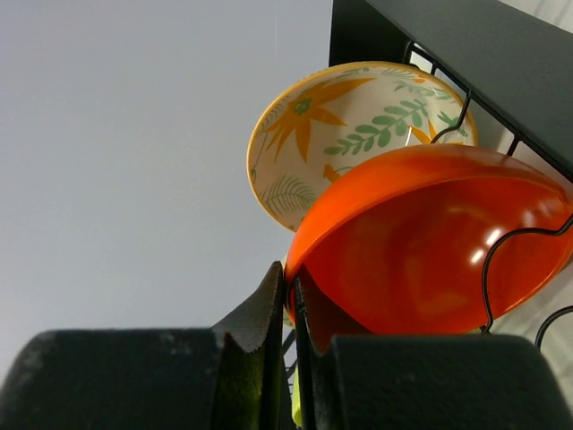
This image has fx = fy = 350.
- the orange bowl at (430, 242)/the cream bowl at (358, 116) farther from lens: the cream bowl
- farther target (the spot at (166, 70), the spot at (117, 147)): the spot at (117, 147)
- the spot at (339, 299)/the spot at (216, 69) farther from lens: the spot at (216, 69)
